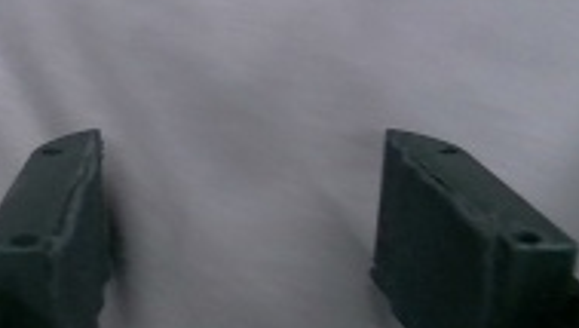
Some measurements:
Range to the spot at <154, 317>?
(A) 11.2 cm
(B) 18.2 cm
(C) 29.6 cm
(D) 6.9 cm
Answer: A
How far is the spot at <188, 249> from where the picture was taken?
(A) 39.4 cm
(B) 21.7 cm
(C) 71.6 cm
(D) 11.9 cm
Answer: D
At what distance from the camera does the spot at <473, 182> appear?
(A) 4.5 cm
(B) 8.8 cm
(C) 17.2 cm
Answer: B
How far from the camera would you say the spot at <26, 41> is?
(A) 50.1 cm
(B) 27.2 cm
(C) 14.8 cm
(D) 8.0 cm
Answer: C
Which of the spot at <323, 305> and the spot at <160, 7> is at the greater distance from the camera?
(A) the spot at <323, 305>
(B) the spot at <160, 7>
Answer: B
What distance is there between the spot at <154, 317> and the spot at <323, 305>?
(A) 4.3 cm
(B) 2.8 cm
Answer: B
